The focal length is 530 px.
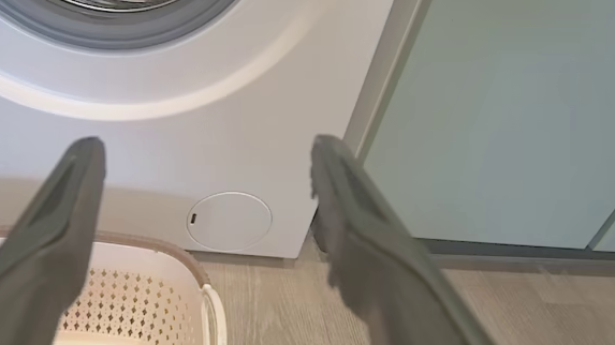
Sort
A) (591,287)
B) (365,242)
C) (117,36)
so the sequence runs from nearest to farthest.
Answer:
(365,242)
(117,36)
(591,287)

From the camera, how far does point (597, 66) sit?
0.66m

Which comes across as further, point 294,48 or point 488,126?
point 488,126

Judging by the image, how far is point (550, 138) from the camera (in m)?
0.72

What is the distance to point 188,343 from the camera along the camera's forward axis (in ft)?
1.85

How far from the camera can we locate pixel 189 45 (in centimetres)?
54.9

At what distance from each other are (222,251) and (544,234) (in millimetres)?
476

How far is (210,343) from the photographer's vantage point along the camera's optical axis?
50.6 cm

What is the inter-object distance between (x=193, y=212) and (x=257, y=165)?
4.38 inches

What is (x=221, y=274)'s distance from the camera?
0.76 metres

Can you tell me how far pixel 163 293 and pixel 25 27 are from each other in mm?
323

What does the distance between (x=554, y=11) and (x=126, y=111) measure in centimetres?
48.2

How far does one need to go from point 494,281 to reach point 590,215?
17.5 centimetres

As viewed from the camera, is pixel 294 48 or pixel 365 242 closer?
pixel 365 242

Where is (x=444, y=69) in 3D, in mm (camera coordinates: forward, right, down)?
(615, 152, -117)

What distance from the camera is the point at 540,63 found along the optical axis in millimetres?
639

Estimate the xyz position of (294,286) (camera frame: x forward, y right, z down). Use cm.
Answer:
(78.5, -2.2, 15.9)

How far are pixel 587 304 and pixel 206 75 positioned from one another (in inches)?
28.58

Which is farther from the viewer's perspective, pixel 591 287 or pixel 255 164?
pixel 591 287

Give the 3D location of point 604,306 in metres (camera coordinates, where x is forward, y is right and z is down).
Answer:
(0.947, 0.464, 0.208)

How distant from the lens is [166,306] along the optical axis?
0.60 meters

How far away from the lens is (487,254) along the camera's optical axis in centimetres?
89.1

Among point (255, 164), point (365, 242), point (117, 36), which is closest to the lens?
point (365, 242)
